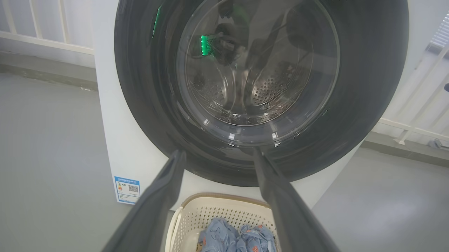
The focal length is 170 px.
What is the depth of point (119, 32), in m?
0.257
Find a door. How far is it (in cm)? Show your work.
Location: (140, 87)
Edges: (122, 93), (393, 93)
Span in the image = 393 − 122 = 271 px
Physical span ≈ 46.1 cm
Depth = focal length × physical span ÷ span in the image = 170 × 46.1 ÷ 271 = 28.9 cm
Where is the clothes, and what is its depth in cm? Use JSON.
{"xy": [231, 240], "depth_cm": 43.7}
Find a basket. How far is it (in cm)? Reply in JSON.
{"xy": [189, 216], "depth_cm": 46.1}
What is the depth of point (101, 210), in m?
0.494
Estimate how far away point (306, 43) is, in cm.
29.9
